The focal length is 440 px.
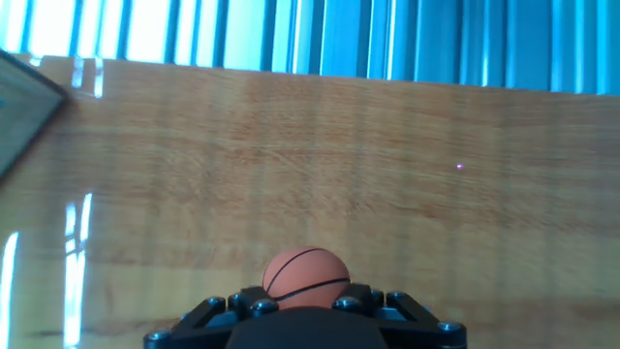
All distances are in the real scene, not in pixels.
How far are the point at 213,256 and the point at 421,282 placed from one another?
166mm

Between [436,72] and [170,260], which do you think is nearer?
[170,260]

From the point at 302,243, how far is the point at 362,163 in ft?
0.266

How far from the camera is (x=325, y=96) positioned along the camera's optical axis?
1.188 feet

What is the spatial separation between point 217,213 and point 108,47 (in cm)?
16.6

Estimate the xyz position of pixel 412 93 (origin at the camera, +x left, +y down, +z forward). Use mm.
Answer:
(-82, -64, 364)

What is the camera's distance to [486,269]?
349 mm

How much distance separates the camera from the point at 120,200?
1.146ft

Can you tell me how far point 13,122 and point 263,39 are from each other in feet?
0.666

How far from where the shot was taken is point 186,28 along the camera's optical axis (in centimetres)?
36.9

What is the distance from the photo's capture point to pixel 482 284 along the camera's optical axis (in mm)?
347

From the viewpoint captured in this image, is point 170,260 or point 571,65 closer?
point 170,260

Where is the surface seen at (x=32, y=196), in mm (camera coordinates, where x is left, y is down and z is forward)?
(222, 20, 348)

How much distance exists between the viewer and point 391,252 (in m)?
0.349

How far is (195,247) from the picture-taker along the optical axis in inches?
13.66

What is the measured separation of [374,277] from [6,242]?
0.290 meters

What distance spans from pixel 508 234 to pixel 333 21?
0.741ft

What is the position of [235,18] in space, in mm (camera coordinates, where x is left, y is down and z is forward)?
(65, -128, 371)

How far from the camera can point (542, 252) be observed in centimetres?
35.1

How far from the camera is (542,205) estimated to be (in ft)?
1.166
